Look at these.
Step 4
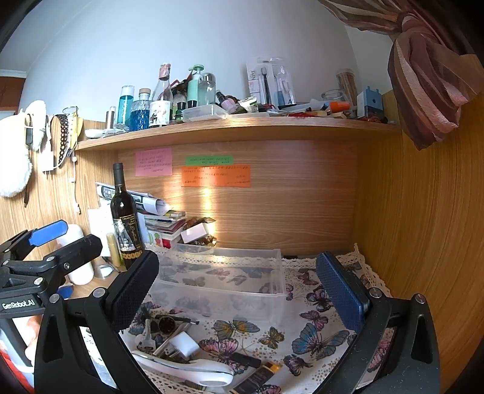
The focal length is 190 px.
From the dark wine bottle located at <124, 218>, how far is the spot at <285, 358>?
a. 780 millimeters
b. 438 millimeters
b

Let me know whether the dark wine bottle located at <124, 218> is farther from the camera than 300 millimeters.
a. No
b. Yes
b

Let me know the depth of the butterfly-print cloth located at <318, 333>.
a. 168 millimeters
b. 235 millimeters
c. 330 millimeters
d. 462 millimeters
b

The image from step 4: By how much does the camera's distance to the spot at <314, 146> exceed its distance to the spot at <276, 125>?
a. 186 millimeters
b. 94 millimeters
a

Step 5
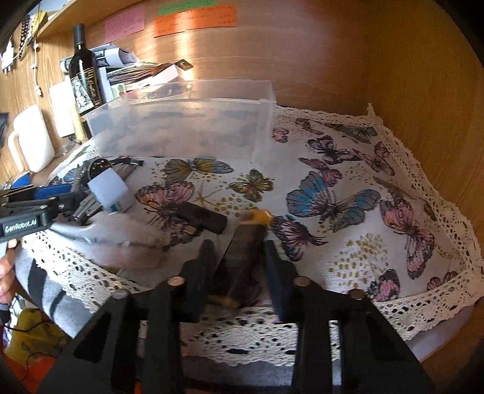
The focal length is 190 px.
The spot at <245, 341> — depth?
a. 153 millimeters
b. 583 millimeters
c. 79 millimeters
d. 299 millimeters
c

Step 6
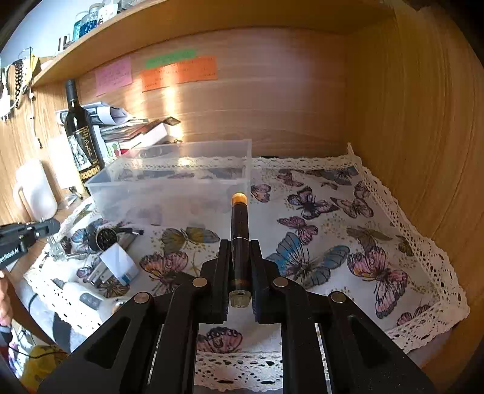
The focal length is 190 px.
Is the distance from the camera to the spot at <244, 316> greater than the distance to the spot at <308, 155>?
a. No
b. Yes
a

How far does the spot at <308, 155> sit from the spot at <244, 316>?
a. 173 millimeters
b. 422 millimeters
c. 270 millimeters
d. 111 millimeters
b

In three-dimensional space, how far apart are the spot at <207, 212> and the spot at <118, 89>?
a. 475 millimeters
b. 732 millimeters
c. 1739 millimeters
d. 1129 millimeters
a

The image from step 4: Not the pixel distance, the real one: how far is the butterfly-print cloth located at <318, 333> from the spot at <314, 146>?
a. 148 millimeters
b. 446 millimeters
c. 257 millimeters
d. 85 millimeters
b

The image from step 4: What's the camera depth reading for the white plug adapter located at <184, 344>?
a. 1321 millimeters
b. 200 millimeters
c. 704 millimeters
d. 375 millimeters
b

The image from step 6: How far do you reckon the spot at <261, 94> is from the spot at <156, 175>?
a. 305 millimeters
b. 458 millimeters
a

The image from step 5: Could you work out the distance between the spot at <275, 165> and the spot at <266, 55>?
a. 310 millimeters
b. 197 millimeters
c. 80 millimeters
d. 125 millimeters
a

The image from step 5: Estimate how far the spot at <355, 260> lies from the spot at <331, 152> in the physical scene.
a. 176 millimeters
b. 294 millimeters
a

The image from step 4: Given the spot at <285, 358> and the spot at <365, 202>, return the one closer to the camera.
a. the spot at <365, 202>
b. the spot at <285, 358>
b

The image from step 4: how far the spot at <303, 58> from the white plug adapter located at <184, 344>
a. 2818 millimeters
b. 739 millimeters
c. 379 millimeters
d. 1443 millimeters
b

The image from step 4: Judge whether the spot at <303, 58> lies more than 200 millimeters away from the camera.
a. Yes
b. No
a

